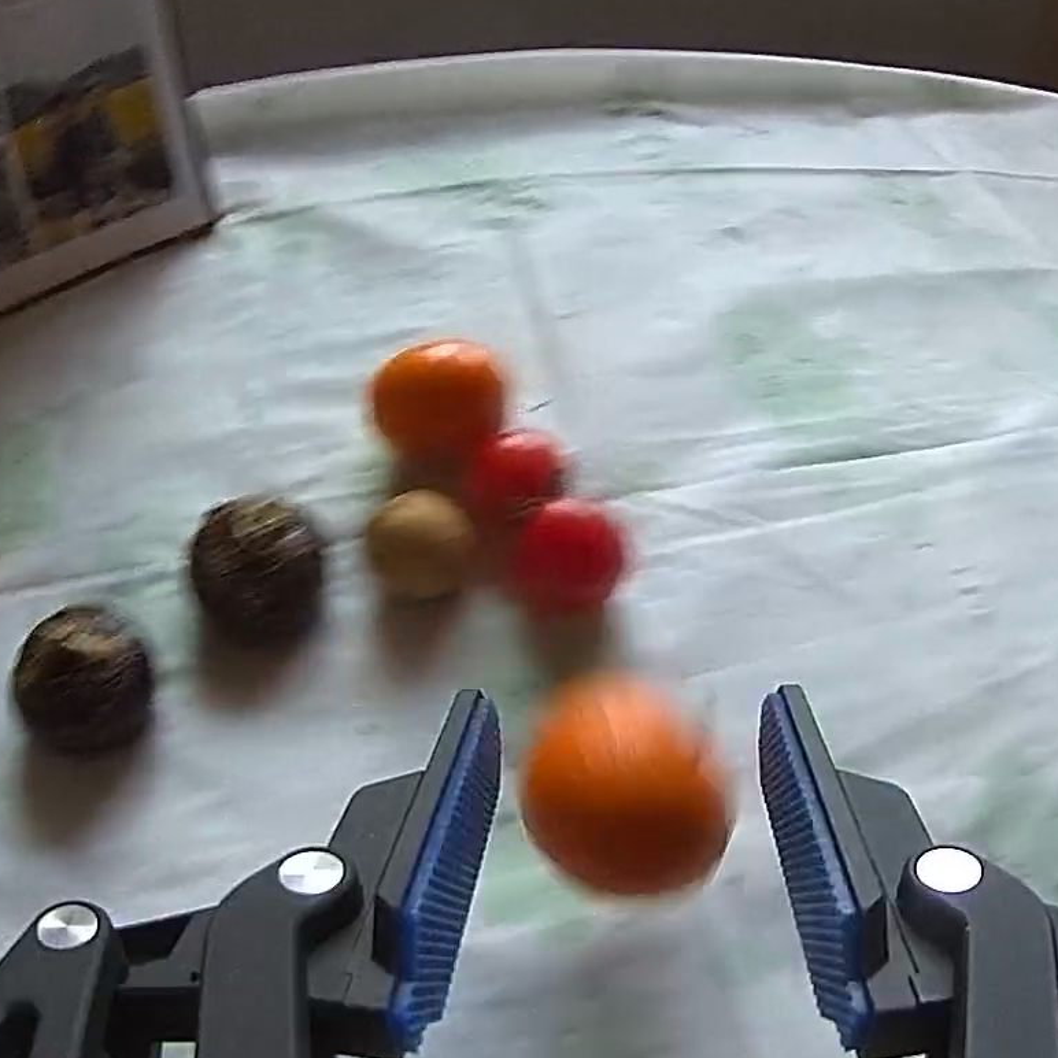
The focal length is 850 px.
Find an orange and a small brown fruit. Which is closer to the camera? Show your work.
Orange: pixel (625, 801), depth ≈ 12.0 cm
Small brown fruit: pixel (420, 540), depth ≈ 20.1 cm
Depths: 12.0 < 20.1
Closer to the camera: orange
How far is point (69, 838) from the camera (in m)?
0.16
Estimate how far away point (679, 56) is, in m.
0.43
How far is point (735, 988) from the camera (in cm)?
15.3
